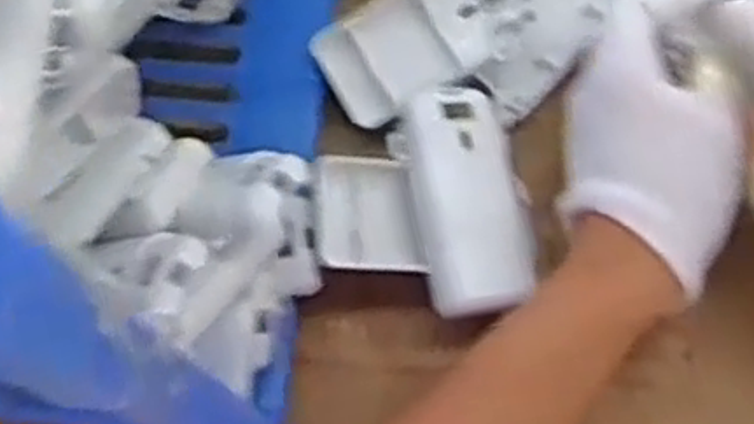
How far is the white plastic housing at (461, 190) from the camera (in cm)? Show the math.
Endpoints: (441, 89), (493, 313)
Real size: about 9.5 cm
Size in pixels = sqrt((493 - 441)^2 + (313 - 89)^2) = 230 px
Focal length: about 1130 px
Distance from the camera = focal length * real size / size in pixels = 1130 * 9.5 / 230 = 46.7 cm
